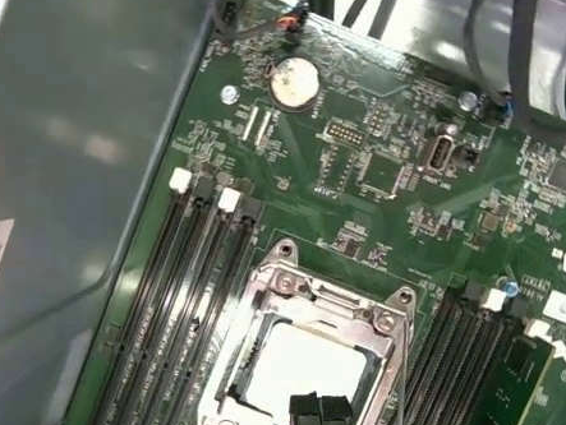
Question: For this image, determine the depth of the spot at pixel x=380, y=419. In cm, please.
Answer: 22cm

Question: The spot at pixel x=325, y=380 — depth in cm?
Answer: 22cm

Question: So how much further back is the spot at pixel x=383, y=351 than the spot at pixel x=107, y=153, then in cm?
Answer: 6cm

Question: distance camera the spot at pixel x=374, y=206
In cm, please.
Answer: 22cm

